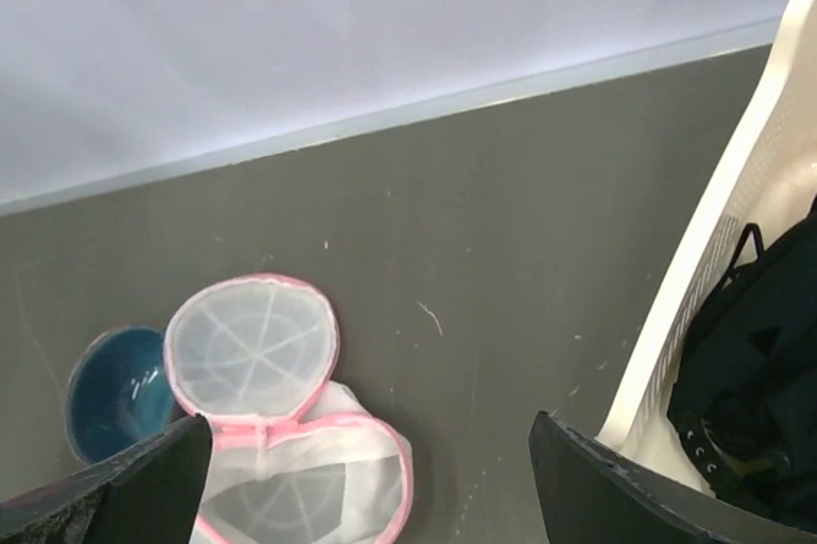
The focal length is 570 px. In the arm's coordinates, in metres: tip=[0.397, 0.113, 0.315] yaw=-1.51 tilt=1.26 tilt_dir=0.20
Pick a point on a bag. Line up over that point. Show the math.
Bag: at (761, 385)
Going straight down, the gripper lands at: (536, 511)
Offset right in the picture ≈ 0.146 m
Offset up in the picture ≈ 0.064 m
Picture right, in the arm's axes = (cos(yaw), sin(yaw)) = (cos(-1.51), sin(-1.51)) = (0.061, -0.998)
Picture up, in the arm's axes = (-sin(yaw), cos(yaw)) = (0.998, 0.061)
Move = offset right · picture right + offset up · picture up = 0.146 · (0.061, -0.998) + 0.064 · (0.998, 0.061) = (0.073, -0.142) m
Goal = tip + move = (0.397, 0.113) + (0.073, -0.142) = (0.470, -0.029) m
Distance to move = √(0.073² + (-0.142)²) = 0.160 m
Lined up to begin with (within 0.02 m)? 0.160 ≥ 0.02, so no
